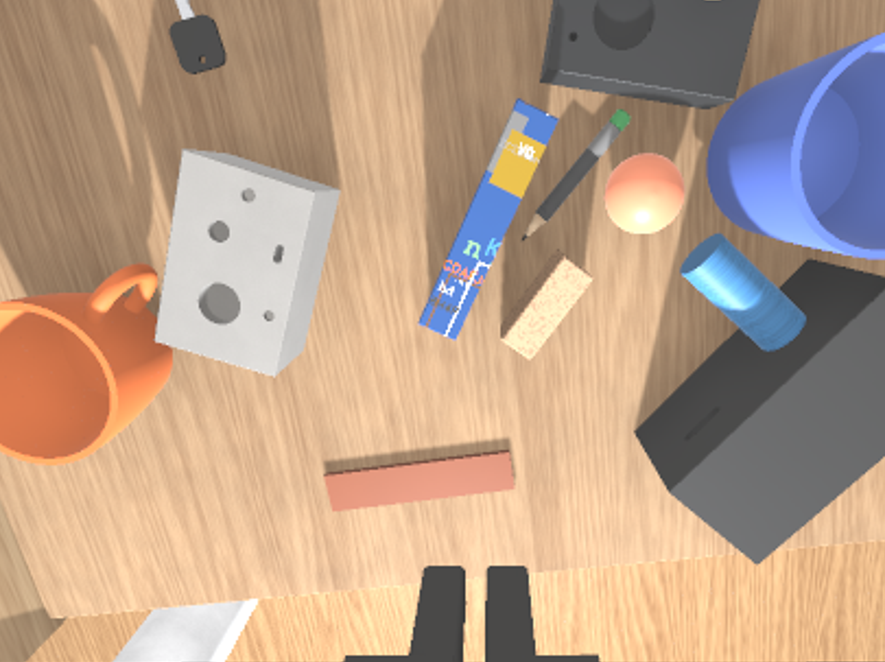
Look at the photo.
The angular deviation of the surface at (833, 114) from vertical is 90 degrees.
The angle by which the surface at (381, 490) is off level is 0 degrees.
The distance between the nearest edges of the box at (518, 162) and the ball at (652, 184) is 4 cm.
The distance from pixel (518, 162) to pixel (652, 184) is 7 cm.
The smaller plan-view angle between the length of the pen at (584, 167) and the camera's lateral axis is 52 degrees.
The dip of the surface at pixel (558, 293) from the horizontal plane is 0 degrees.
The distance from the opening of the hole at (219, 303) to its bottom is 1 cm.
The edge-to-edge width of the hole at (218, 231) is 1 cm.
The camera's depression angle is 76 degrees.
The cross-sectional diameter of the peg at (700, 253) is 3 cm.
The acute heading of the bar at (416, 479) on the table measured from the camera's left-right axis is 9 degrees.
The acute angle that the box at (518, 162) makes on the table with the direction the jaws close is 64 degrees.
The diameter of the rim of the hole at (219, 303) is 2 cm.
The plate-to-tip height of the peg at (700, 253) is 7 cm.
